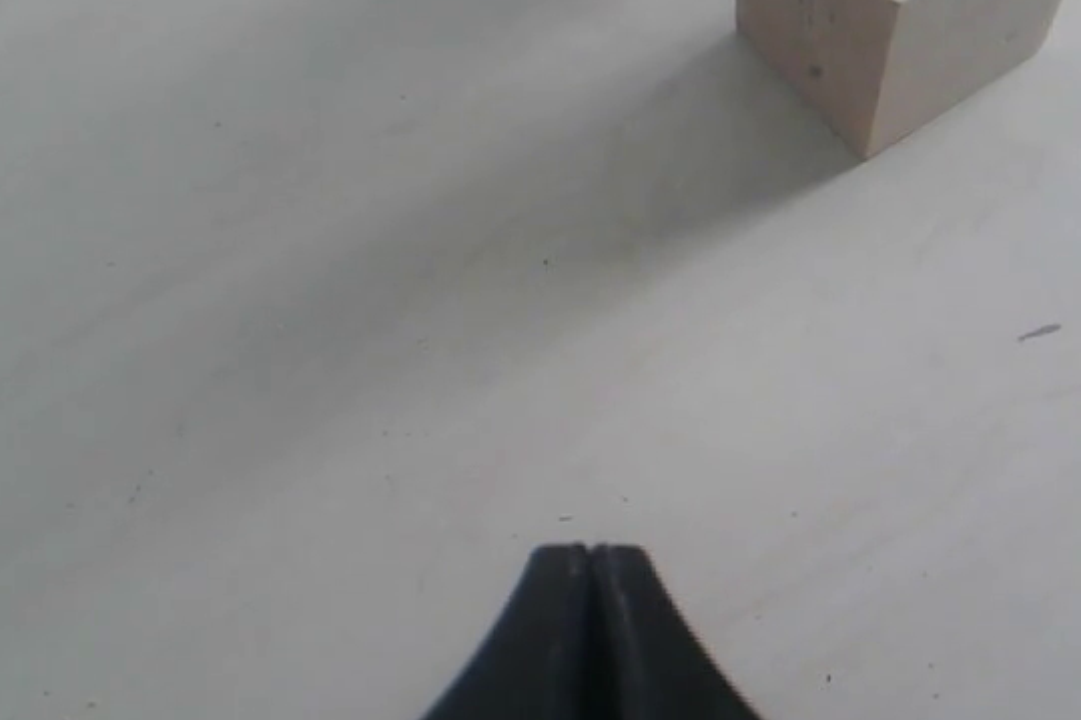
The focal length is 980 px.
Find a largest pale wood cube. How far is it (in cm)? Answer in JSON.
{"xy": [887, 41], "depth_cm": 29.7}
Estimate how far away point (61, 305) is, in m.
0.38
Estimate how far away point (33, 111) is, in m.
0.42
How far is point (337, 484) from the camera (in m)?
0.33
